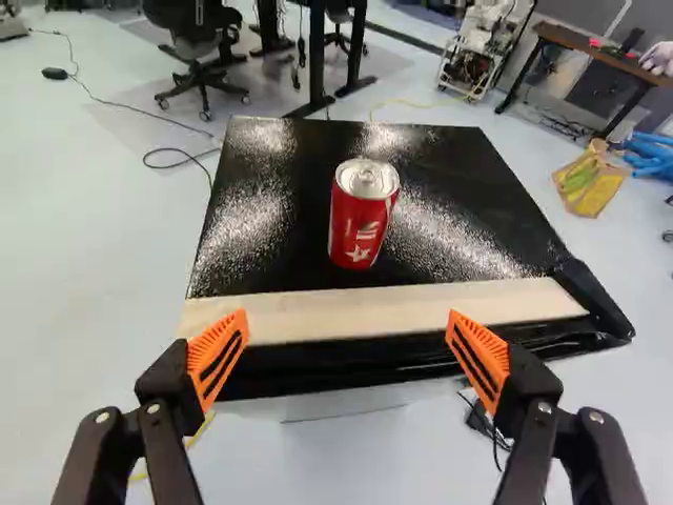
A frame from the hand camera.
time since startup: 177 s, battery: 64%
How much distance separates the camera from pixel [129, 88]? Use millimeters. No need to be exact.
Answer: 1905mm.
does pixel [371, 23] sit closer to the lens than pixel [326, 138] does
Answer: No.
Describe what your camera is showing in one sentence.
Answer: A red can stands on a shiny black surface with a pale strip along its near edge, between two orange gripper fingers, with office furniture and equipment in the background.
How far away does the pale strip at [400, 310] sit from the point where this was shot? Use millimeters. No need to be exact.
Answer: 260mm.
Could you tell me how far apart pixel [129, 88] and pixel [408, 158] really are? Use millimeters. No need to be exact.
Answer: 2615mm.
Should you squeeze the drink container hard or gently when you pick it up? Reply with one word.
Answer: Gently
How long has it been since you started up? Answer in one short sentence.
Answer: It has been 177 seconds since I started up.
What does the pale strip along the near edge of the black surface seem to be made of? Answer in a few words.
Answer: Light-coloured wood, it seems.
